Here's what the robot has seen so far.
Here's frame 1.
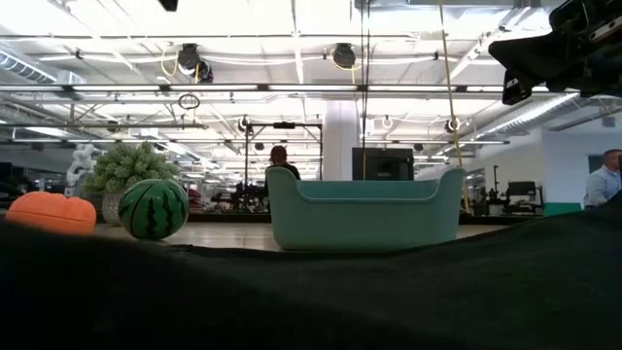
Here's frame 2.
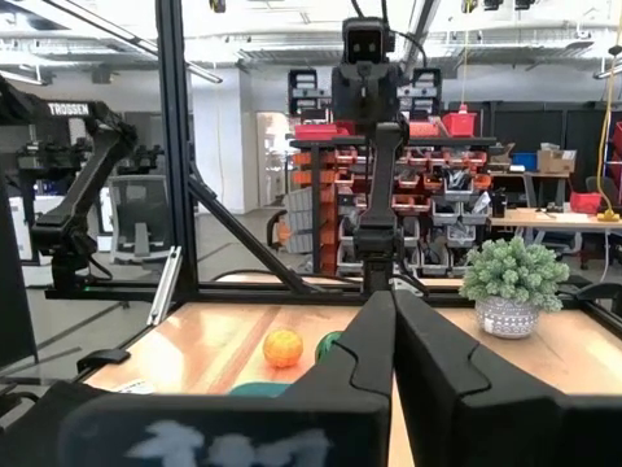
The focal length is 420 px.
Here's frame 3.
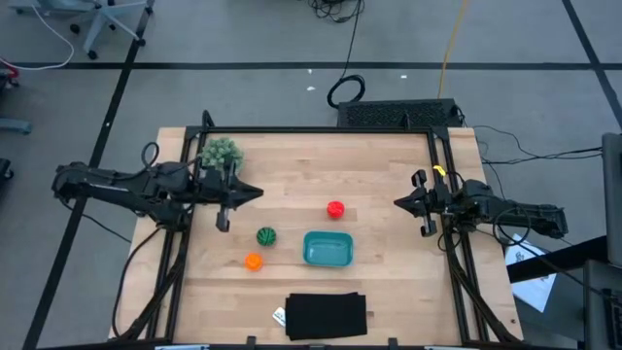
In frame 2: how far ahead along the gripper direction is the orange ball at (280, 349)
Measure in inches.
13.7in.
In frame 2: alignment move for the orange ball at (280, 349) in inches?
Left: 3.8in and down: 10.4in.
